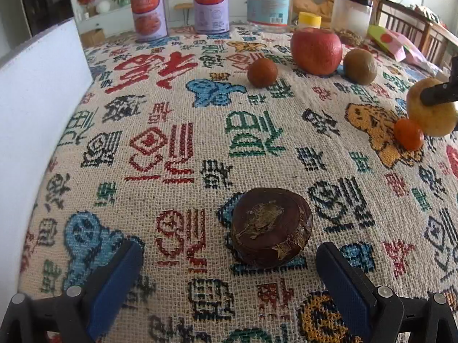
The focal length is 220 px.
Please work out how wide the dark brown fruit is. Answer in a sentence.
The width across the dark brown fruit works out to 39 mm.
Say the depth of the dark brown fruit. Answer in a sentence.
Seen from the camera, the dark brown fruit lies at a depth of 98 mm.
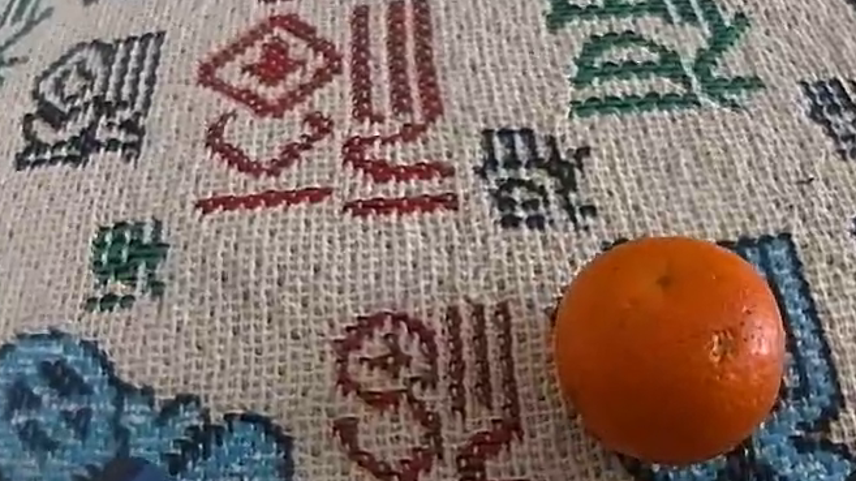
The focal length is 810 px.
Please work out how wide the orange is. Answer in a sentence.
The width across the orange works out to 32 mm.
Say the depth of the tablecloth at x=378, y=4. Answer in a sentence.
Seen from the camera, the tablecloth lies at a depth of 177 mm.
